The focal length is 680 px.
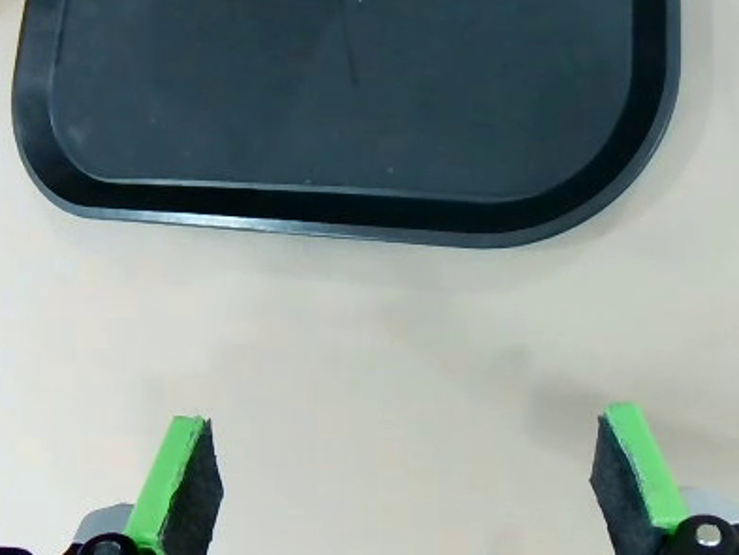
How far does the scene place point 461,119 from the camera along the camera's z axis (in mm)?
210

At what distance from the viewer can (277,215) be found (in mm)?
224

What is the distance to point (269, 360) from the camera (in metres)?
0.24

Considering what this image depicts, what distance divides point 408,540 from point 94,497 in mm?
144

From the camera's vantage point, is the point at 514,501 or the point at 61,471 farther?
the point at 61,471

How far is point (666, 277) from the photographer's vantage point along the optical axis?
0.19 meters

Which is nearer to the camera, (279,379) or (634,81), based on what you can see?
(634,81)

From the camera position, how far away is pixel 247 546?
24.9 centimetres

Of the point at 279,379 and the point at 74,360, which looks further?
the point at 74,360

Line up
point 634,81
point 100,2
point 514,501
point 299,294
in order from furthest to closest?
point 100,2, point 299,294, point 514,501, point 634,81

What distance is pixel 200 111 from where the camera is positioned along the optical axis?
0.802 feet

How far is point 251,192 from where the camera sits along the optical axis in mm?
236

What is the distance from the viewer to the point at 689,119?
7.33 inches

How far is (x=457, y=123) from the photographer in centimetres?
21.0

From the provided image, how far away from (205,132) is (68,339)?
111 millimetres

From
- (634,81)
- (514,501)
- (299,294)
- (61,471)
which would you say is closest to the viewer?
(634,81)

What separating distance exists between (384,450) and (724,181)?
0.14 m

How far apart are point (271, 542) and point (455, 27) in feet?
0.64

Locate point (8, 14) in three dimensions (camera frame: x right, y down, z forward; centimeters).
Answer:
(-17.9, -12.6, 28.5)

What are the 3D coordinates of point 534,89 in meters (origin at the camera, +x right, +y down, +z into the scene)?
(0.051, -0.058, 0.201)

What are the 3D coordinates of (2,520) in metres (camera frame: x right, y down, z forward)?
(-0.191, 0.128, 0.305)

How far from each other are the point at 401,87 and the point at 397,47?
14mm

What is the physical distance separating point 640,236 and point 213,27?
17.0cm
